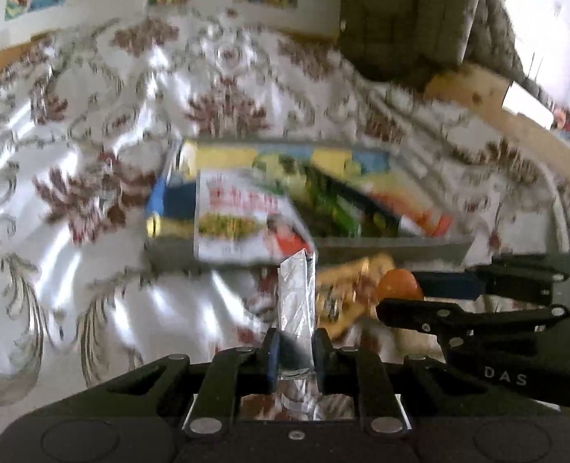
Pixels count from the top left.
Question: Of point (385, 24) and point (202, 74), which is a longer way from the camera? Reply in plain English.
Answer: Point (385, 24) sits farther back.

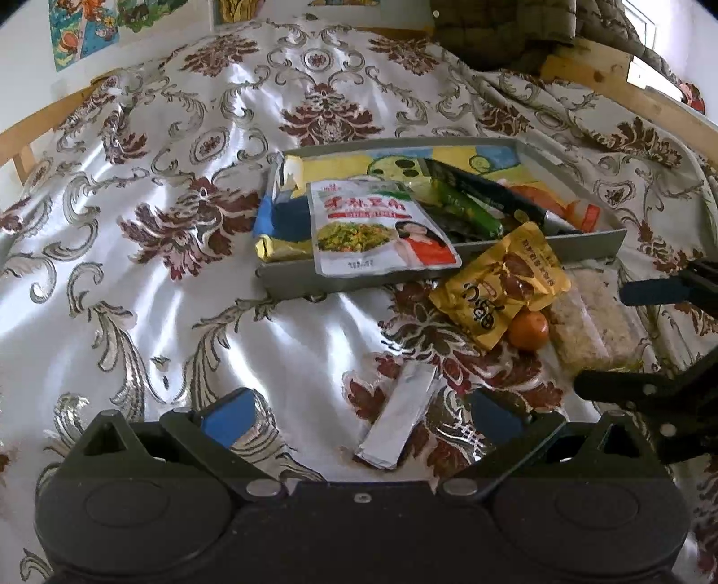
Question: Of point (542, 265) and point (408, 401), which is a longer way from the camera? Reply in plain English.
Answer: Point (542, 265) sits farther back.

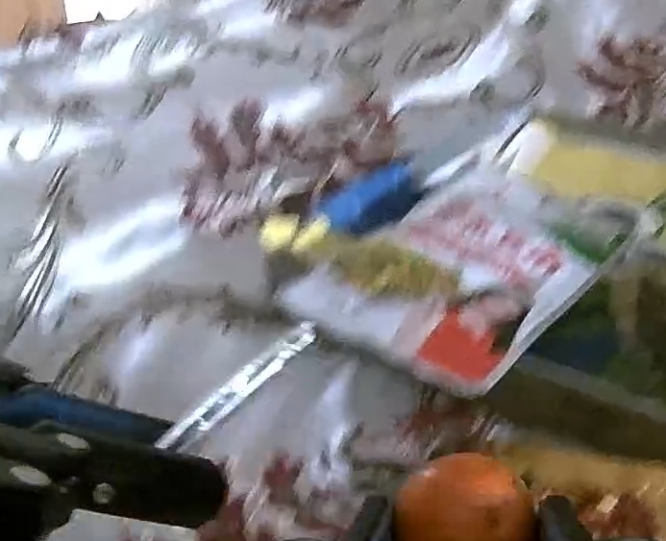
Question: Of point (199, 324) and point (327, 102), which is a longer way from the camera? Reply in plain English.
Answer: Point (327, 102) sits farther back.

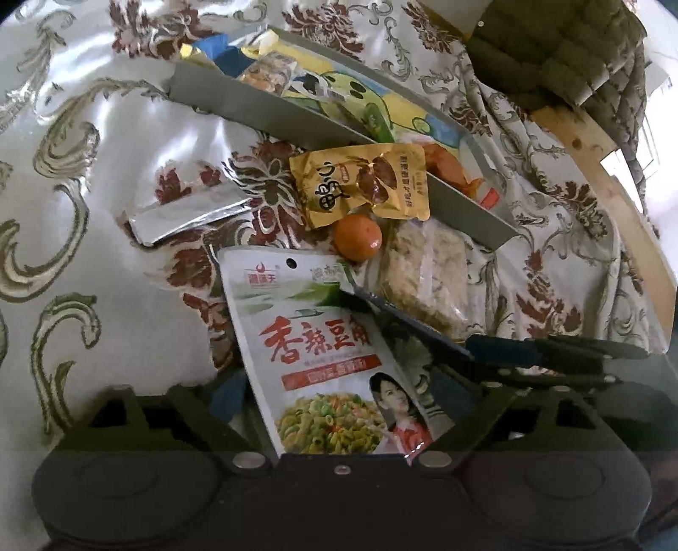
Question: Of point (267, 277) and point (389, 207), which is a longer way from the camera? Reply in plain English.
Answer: Point (389, 207) sits farther back.

